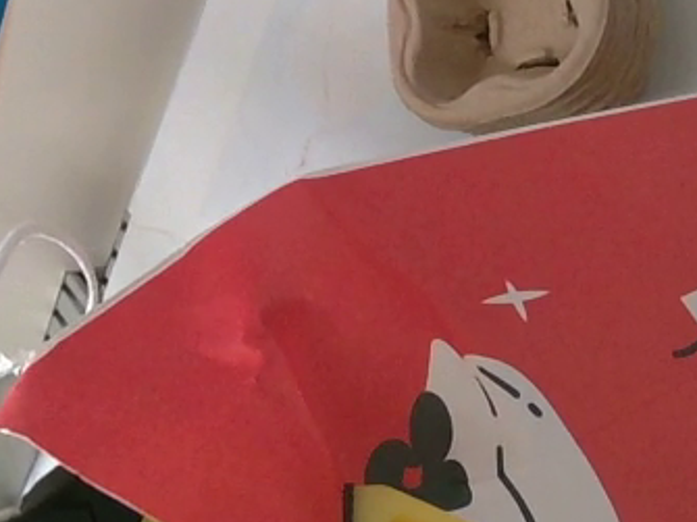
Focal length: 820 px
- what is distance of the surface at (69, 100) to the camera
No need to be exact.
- approx. 73 centimeters
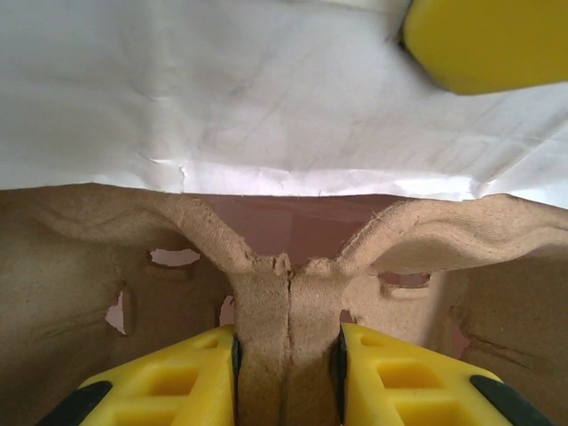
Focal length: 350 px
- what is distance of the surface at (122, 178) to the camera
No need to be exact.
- approx. 7 centimeters
